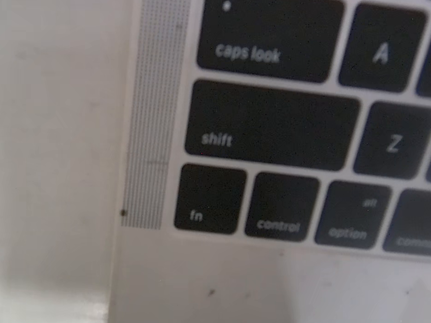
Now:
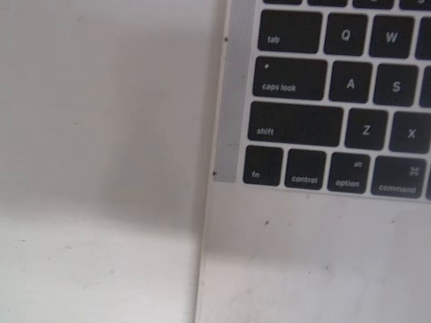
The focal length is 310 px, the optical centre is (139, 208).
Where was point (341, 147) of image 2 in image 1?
[348, 172]
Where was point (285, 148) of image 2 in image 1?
[250, 171]
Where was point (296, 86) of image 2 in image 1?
[280, 51]
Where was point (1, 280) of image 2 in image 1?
out of view
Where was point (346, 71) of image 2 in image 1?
[379, 25]
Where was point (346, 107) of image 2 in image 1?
[366, 99]
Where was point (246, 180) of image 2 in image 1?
[180, 224]
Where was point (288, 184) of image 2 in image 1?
[250, 232]
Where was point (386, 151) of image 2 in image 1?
[420, 181]
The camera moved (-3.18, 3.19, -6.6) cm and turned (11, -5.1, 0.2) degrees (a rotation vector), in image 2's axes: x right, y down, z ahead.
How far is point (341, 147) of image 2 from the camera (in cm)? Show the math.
Same point in image 1: (348, 172)
Lens distortion: small
Without the rotation = (348, 172) rotated by (-11, 5.1, -0.2) degrees = (390, 231)
Shift in y = 231 - 147 = 84 px
Pixels from centre = 231 - 208 = 23 px
Depth = (focal length * move down - pixels from centre * move ahead) / shift = (310 * 3.19 - 23 * (-6.6)) / 84 = (988.9 - (-151.8)) / 84 = 1140.7 / 84 = 13.6 cm
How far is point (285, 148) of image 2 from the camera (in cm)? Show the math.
Same point in image 1: (250, 171)
Lens distortion: small
Without the rotation = (250, 171) rotated by (-11, 5.1, -0.2) degrees = (282, 230)
Shift in y = 230 - 148 = 82 px
Pixels from centre = 230 - 208 = 22 px
Depth = (focal length * move down - pixels from centre * move ahead) / shift = (310 * 3.19 - 22 * (-6.6)) / 82 = (988.9 - (-145.2)) / 82 = 1134.1 / 82 = 13.8 cm
